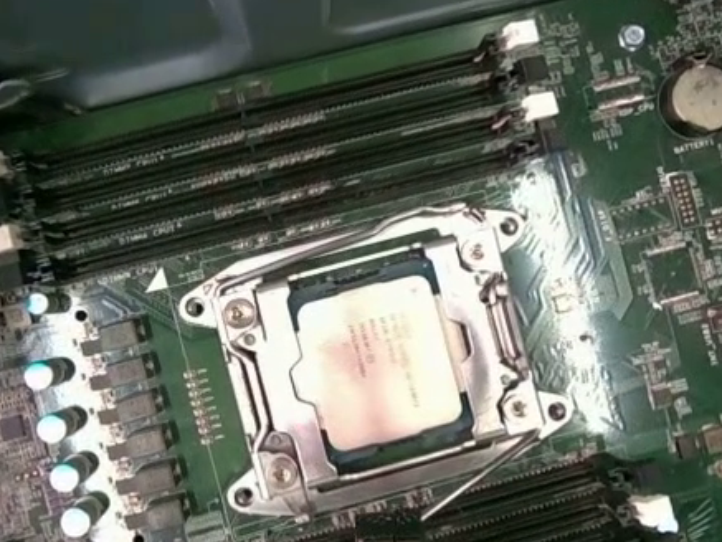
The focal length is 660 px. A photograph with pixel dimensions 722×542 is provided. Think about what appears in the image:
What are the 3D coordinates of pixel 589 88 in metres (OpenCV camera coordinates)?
(0.068, -0.055, 0.199)

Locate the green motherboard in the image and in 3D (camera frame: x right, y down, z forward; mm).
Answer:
[684, 261], at (97, -3, 198)

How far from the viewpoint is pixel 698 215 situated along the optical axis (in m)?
0.199

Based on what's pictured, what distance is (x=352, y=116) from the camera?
19.1 centimetres

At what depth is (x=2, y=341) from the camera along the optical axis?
18.3 centimetres

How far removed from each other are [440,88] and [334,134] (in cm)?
3.4

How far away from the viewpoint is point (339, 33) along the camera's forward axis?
0.611 ft

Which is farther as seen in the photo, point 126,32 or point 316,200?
point 316,200

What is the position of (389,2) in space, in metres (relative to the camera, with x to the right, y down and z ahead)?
(0.007, -0.072, 0.176)

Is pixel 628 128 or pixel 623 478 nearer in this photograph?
pixel 623 478

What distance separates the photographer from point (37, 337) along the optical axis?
0.184 m

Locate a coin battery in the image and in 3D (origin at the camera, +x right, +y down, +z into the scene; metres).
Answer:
(696, 95), at (0.099, -0.052, 0.195)

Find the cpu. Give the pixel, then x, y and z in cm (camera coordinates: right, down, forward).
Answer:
(374, 361), at (0.4, 2.5, 18.2)

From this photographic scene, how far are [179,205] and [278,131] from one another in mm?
36

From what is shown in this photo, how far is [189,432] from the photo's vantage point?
0.185m

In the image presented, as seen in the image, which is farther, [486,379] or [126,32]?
[486,379]

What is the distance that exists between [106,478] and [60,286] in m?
0.056

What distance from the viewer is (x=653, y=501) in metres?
0.175

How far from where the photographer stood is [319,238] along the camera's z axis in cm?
18.9

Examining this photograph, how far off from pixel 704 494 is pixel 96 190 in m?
0.199
